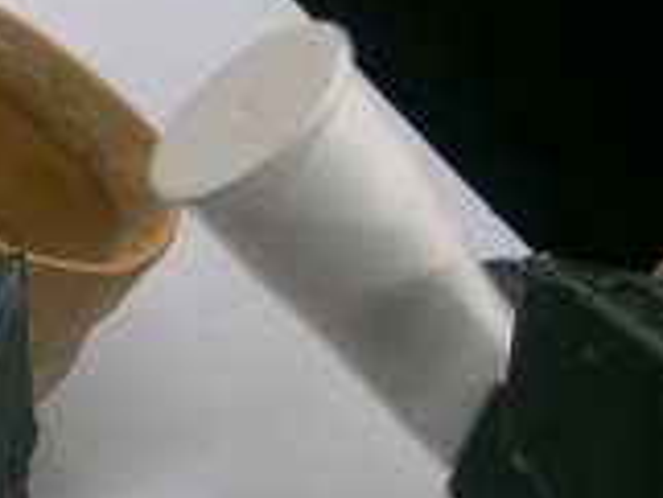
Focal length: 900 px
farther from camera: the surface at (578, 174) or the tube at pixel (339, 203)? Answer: surface at (578, 174)
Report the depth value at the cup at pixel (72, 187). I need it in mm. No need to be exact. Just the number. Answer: 190
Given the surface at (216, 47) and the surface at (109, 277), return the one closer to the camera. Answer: surface at (109, 277)
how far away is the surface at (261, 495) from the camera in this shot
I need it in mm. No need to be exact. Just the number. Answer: 245
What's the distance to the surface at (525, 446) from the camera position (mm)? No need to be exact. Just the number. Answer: 103
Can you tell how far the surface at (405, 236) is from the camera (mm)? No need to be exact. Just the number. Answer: 109
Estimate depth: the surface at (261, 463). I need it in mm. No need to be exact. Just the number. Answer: 254
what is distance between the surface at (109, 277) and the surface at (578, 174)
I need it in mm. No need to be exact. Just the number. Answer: 1031
